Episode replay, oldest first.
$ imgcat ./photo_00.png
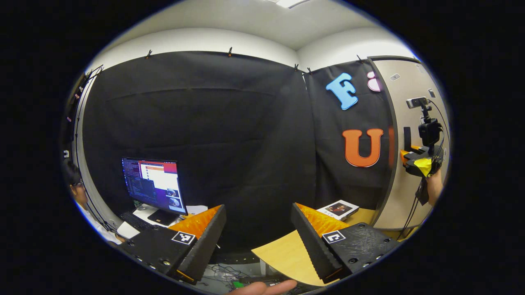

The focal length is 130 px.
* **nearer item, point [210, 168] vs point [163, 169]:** point [163, 169]
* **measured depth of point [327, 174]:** 91.6 cm
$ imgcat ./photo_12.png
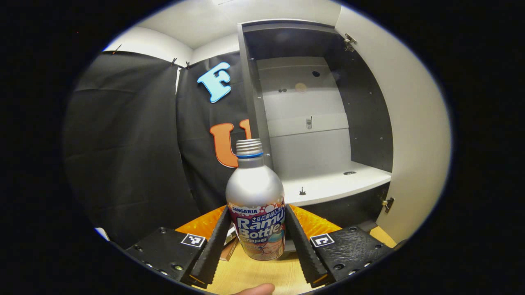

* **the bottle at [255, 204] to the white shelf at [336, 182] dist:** 27.6 cm
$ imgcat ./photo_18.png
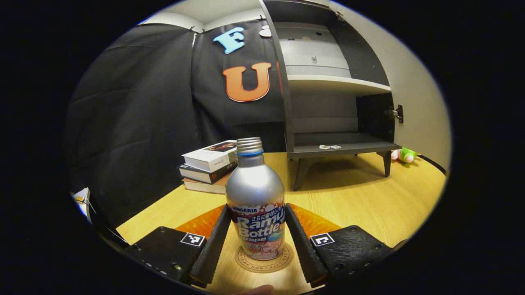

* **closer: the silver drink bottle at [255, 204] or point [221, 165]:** the silver drink bottle at [255, 204]
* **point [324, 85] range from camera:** 29.6 cm
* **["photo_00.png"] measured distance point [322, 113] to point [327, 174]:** 54.9 cm
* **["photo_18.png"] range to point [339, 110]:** 47.4 cm
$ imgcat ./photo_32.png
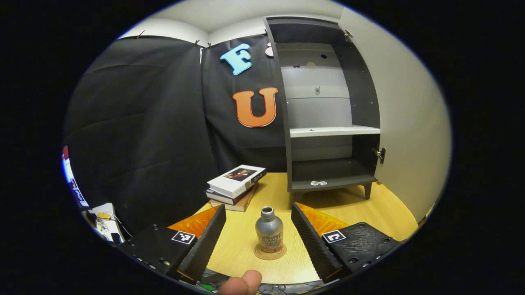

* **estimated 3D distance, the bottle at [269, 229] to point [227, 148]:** 76.4 cm
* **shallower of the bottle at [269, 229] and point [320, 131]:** the bottle at [269, 229]
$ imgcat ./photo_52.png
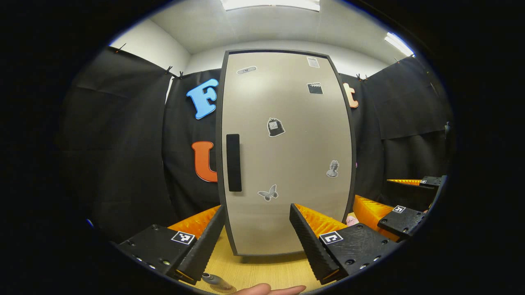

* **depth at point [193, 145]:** 74.9 cm
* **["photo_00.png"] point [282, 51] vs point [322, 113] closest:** point [322, 113]
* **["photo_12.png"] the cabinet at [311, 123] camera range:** 47.4 cm
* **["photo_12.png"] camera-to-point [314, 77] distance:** 47.0 cm
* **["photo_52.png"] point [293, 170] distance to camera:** 29.4 cm
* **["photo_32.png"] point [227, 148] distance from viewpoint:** 90.8 cm
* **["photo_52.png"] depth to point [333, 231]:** 7.0 cm
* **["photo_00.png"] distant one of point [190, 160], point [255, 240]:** point [255, 240]
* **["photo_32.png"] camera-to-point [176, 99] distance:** 64.9 cm
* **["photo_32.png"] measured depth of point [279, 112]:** 77.1 cm
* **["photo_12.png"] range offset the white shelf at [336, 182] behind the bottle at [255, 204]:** 19.0 cm
